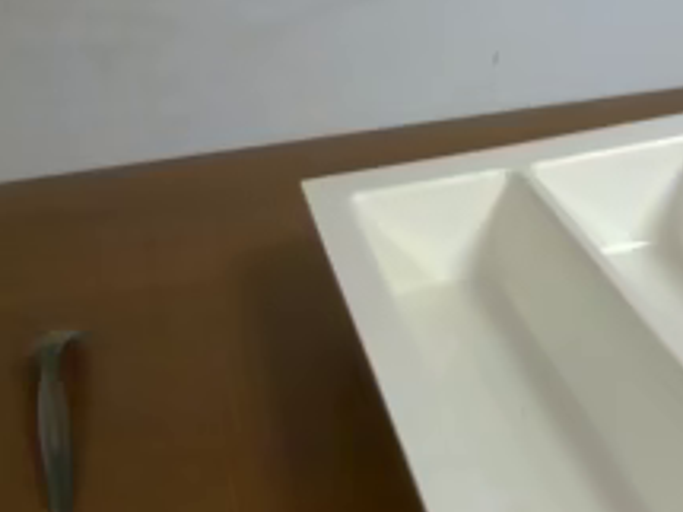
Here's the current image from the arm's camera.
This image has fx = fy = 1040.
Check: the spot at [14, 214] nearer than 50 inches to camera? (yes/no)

yes

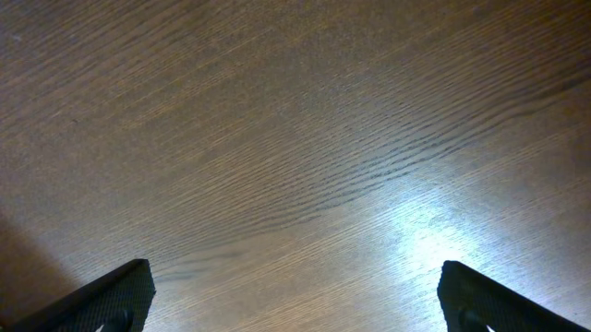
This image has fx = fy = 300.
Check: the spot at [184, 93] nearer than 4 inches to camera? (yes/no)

no

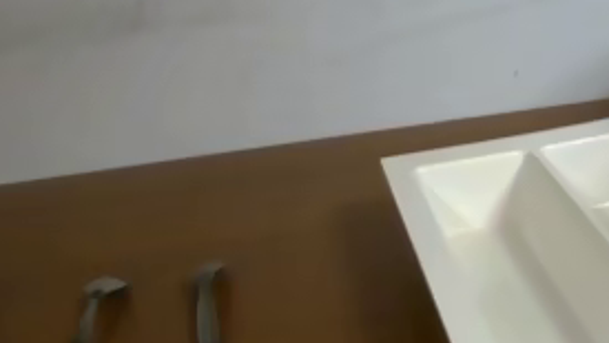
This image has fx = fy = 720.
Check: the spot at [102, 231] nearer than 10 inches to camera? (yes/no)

no

